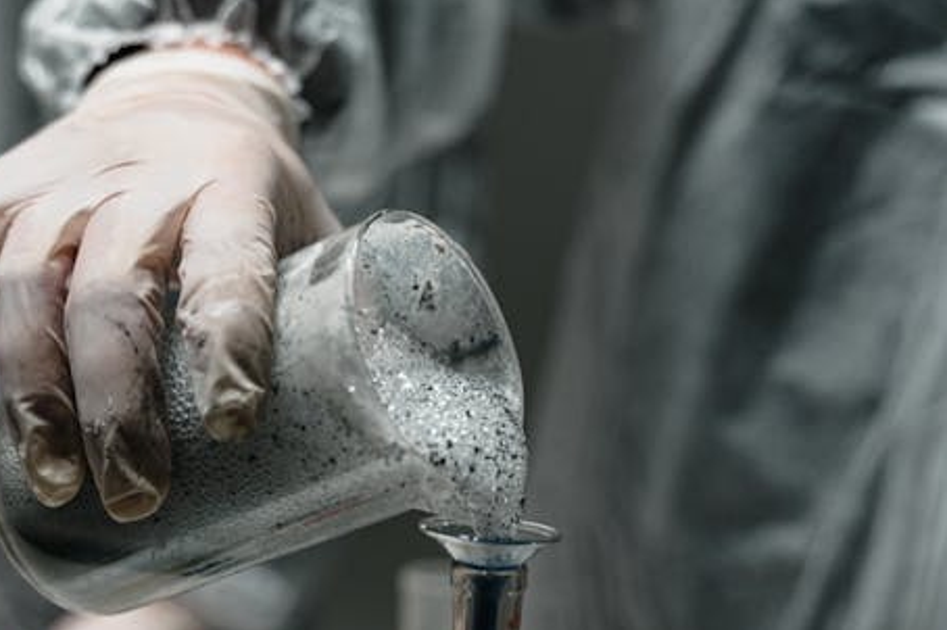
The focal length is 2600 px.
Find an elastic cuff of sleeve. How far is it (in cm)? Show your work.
Position in the image: (180, 17)
Edges: (30, 13), (334, 30)
Size in pixels = sqrt((334 - 30)**2 + (30 - 13)**2) = 304 px
Actual size ~ 8.1 cm
Depth = focal length * actual size / size in pixels = 2600 * 8.1 / 304 = 69.3 cm
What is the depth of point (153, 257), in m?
0.567
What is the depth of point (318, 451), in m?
0.535
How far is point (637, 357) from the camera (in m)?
0.823
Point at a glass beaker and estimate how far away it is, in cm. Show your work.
Position in the image: (318, 434)
Edges: (26, 576), (505, 326)
Size in pixels = sqrt((505 - 26)**2 + (576 - 326)**2) = 540 px
Actual size ~ 11.4 cm
Depth = focal length * actual size / size in pixels = 2600 * 11.4 / 540 = 54.9 cm
